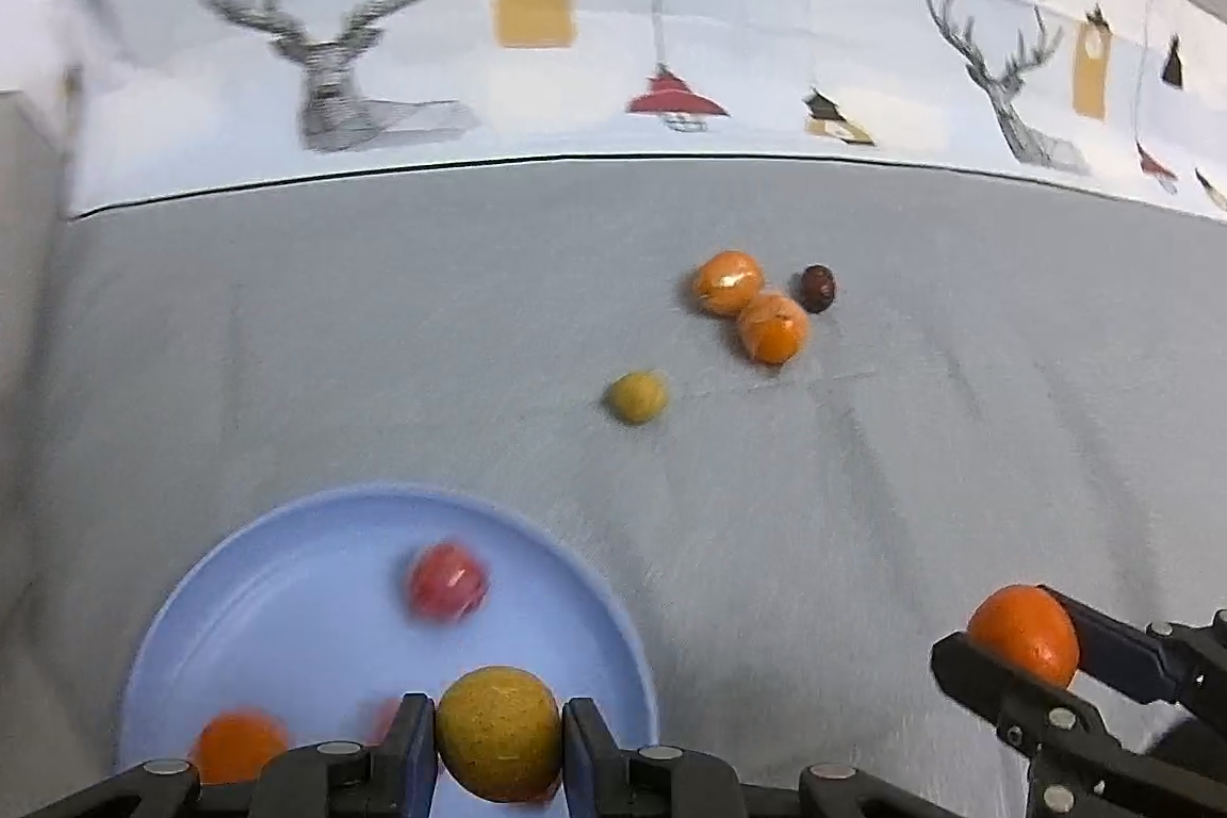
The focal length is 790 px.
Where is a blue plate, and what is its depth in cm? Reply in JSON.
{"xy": [270, 600], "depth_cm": 31.0}
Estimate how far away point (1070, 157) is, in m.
0.572
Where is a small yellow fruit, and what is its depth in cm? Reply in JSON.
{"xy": [638, 397], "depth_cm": 37.4}
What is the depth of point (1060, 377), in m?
0.421
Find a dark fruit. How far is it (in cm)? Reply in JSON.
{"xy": [819, 288], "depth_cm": 42.3}
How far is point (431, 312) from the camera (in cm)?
41.1
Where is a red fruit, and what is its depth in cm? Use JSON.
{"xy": [450, 581], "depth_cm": 30.4}
